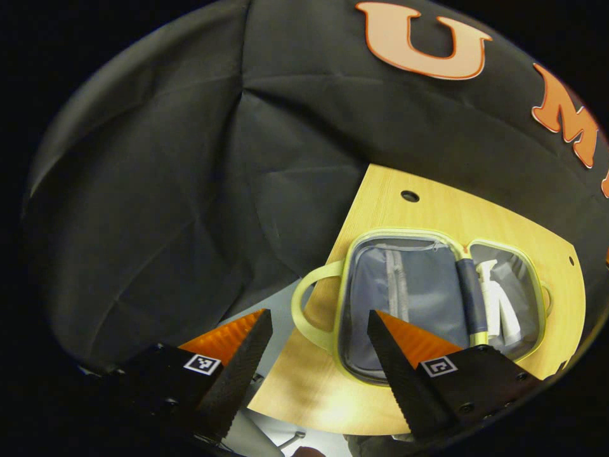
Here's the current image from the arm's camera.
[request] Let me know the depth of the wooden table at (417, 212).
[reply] 0.477 m
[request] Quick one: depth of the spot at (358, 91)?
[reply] 0.430 m
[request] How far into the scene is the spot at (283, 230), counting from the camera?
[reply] 0.808 m
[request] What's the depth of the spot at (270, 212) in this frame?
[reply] 0.749 m
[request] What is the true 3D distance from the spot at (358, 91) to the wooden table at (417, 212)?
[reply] 0.420 m
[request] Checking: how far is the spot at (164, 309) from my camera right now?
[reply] 0.518 m
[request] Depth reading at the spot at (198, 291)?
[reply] 0.656 m
